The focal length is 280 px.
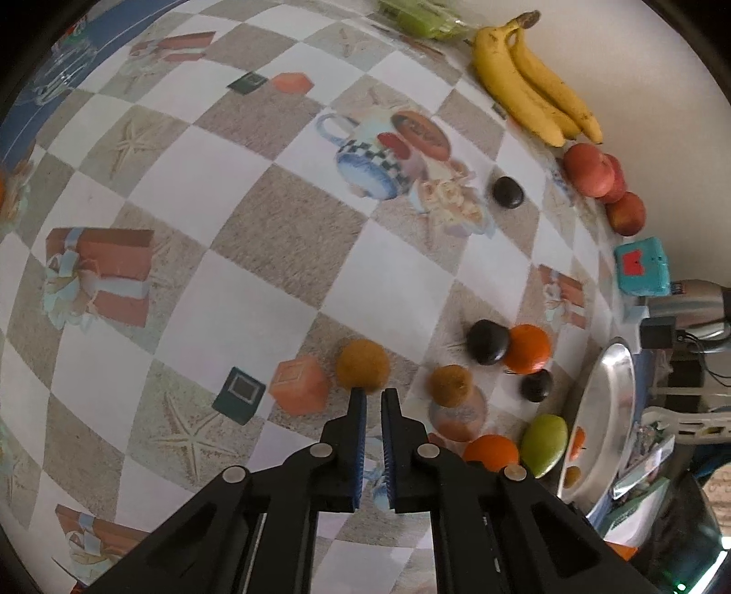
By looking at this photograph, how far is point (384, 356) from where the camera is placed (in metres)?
0.130

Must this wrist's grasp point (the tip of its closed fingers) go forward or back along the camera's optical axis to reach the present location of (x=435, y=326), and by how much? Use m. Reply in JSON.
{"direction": "forward", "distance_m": 0.035}

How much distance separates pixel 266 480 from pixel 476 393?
15.0 cm

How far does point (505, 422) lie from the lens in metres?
0.187

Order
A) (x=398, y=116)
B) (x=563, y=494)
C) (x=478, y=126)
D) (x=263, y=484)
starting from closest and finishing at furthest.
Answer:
(x=263, y=484), (x=398, y=116), (x=478, y=126), (x=563, y=494)

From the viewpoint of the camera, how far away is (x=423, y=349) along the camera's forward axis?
16.2cm

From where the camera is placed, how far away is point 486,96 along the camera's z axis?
208 mm

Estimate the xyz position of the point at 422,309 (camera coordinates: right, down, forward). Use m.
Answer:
(0.031, -0.007, 0.163)

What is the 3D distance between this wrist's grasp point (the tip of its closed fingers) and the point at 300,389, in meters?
0.035

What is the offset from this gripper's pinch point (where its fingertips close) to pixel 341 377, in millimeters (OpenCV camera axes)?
(-13, -8, 3)

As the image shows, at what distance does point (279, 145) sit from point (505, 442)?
225 millimetres

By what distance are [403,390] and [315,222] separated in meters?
0.105

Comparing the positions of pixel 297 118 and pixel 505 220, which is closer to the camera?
pixel 297 118

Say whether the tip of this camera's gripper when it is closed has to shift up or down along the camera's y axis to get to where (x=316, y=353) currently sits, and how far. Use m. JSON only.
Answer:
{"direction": "up", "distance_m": 0.019}

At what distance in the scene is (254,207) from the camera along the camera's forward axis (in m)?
0.130

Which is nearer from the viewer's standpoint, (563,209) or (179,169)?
(179,169)

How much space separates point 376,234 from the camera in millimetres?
155

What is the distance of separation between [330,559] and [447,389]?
135 millimetres

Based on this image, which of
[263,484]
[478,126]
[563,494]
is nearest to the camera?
[263,484]

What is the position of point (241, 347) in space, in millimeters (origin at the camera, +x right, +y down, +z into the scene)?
(-62, 12, 125)

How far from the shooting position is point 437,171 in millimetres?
174

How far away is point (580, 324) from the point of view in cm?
23.6

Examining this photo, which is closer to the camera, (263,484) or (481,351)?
(263,484)

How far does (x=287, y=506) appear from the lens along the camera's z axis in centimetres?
5.4

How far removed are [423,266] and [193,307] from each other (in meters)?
0.130

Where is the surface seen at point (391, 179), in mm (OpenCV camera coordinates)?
(13, -90, 161)
